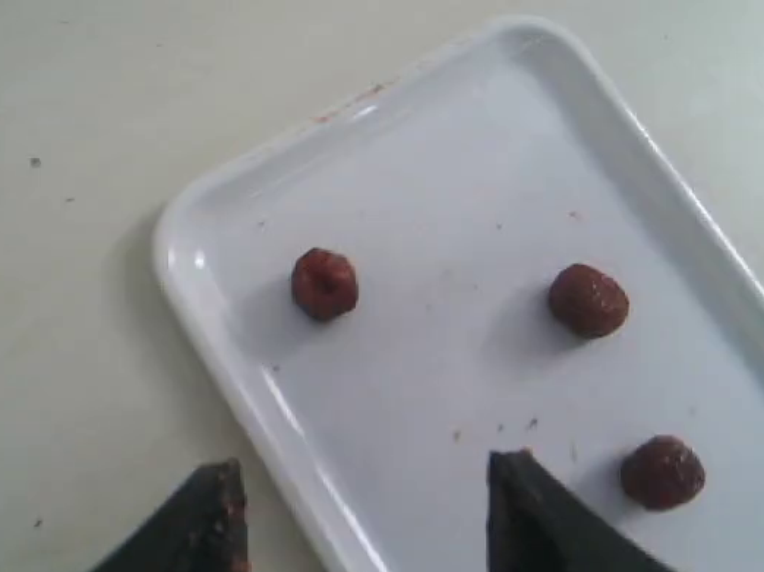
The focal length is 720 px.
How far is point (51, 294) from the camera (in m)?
0.267
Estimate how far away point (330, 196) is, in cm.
28.9
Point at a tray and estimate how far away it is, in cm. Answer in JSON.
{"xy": [483, 171], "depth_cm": 30.0}
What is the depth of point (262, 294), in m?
0.275
